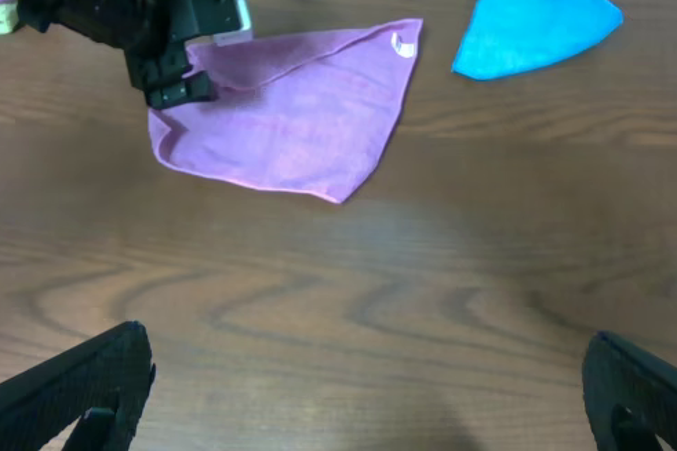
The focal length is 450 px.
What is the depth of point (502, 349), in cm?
40.6
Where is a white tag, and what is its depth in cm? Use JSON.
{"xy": [406, 50], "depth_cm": 57.9}
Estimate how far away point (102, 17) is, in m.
0.35
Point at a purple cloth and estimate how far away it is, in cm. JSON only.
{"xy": [290, 134], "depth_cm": 52.6}
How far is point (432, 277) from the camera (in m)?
0.44
